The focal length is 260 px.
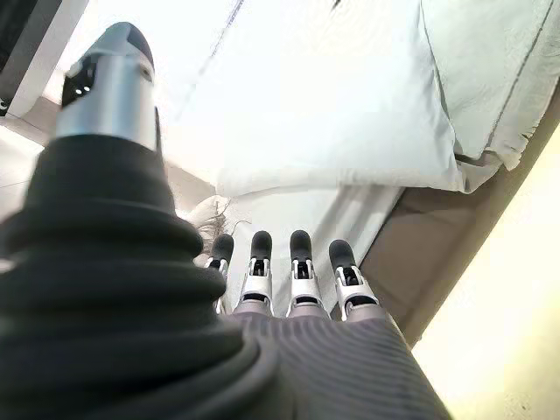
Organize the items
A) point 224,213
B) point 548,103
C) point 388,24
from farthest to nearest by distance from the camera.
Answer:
point 224,213
point 388,24
point 548,103

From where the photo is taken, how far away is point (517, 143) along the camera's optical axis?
1.612ft

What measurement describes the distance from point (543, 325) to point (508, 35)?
600 mm

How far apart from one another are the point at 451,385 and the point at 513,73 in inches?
27.22

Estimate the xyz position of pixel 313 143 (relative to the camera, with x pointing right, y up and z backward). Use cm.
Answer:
(16.4, 20.5, -75.5)

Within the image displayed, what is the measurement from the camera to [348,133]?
0.657 metres

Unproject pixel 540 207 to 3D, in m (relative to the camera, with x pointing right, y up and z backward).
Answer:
(0.604, 0.015, -0.540)

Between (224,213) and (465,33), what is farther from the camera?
(224,213)

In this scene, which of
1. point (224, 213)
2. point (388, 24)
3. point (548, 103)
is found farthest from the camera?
point (224, 213)

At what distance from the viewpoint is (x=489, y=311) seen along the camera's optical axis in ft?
1.942

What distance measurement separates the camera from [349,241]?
0.705 meters

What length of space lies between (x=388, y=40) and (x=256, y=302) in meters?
0.788

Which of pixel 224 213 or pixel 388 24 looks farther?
pixel 224 213

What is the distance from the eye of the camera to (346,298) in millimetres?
129

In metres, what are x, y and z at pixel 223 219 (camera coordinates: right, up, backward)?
(-0.201, -0.030, -1.546)

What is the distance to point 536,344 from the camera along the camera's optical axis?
0.508 metres

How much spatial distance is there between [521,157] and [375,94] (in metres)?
0.319

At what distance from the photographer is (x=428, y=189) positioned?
631 millimetres

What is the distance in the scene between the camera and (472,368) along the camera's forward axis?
1.908 feet

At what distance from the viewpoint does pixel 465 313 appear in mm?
583

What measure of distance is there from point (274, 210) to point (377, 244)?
39.1 cm

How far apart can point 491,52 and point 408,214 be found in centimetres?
37.4

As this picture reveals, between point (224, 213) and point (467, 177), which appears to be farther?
point (224, 213)
